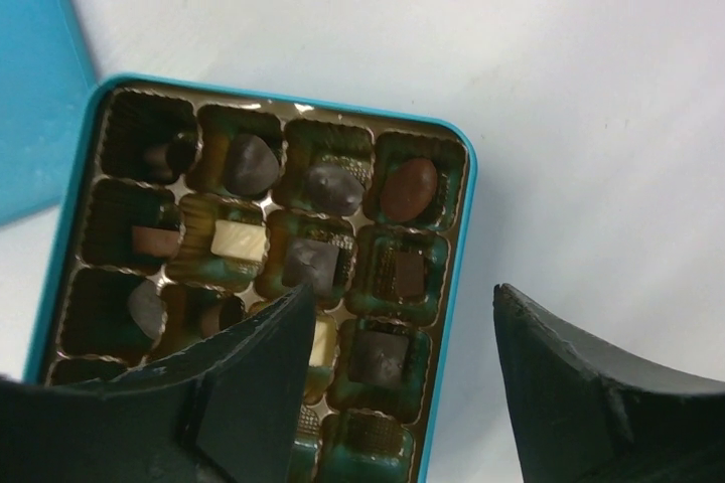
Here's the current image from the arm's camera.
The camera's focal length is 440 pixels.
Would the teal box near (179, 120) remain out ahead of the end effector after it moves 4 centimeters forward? yes
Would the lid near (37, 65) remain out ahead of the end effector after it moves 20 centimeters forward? no
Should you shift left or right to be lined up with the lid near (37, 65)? left
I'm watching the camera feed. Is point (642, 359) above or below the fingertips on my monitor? below
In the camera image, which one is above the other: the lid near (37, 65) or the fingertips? the lid near (37, 65)
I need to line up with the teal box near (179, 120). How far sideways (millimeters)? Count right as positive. -114
